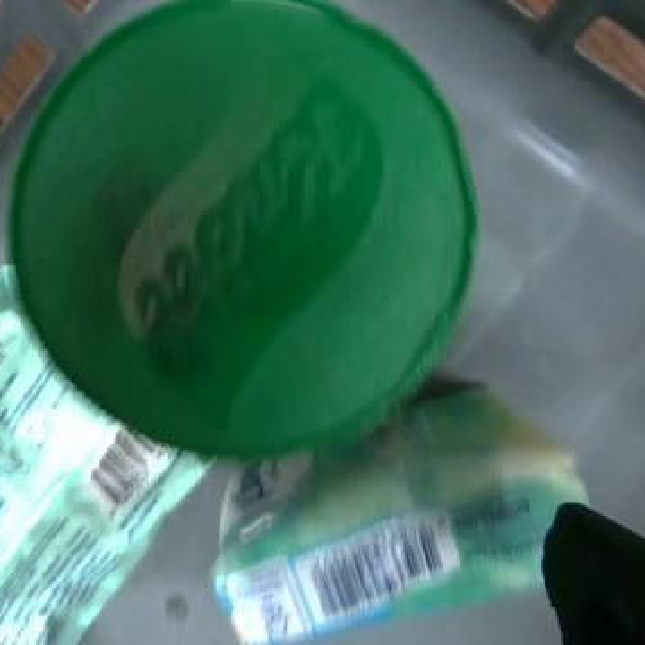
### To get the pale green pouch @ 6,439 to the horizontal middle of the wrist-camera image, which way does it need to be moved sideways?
Right

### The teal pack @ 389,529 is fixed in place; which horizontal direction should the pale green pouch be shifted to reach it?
Right

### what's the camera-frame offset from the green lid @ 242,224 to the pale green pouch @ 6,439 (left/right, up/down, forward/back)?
Left 6.2 cm, then down 4.3 cm, then forward 6.6 cm

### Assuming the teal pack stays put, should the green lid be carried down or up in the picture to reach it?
Down

